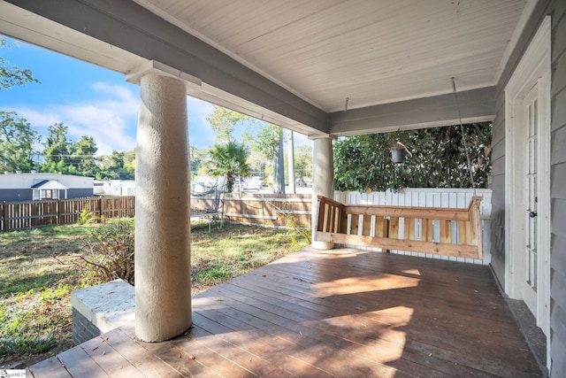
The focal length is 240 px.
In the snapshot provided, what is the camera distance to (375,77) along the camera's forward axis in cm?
282

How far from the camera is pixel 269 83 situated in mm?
2842

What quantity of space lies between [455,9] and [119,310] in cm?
352

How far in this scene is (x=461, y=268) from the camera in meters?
3.40

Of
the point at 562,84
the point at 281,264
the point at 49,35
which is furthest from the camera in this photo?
the point at 281,264

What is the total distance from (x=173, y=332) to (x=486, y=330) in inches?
94.6

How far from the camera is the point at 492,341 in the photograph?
174 centimetres

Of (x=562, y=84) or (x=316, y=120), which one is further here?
(x=316, y=120)

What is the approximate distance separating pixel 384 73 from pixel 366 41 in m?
0.76

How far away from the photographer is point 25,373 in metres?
1.43

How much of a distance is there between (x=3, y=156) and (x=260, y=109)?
779cm

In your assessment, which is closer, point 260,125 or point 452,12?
point 452,12

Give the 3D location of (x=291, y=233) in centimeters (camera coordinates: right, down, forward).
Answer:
(22, 116, 634)

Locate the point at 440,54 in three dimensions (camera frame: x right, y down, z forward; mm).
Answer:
(1519, -1293, 2330)

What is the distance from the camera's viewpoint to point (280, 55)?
2.30 meters

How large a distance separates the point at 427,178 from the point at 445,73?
1975mm

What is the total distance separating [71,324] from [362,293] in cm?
298

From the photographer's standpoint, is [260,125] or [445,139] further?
[260,125]

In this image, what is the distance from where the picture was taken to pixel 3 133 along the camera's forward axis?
557cm

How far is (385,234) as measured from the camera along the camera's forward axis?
308 cm

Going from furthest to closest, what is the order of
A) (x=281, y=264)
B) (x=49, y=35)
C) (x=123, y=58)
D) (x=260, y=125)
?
(x=260, y=125) → (x=281, y=264) → (x=123, y=58) → (x=49, y=35)

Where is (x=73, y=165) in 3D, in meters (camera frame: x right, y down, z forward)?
(-12.08, -1.33, 13.99)

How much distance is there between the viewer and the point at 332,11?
1.69 meters
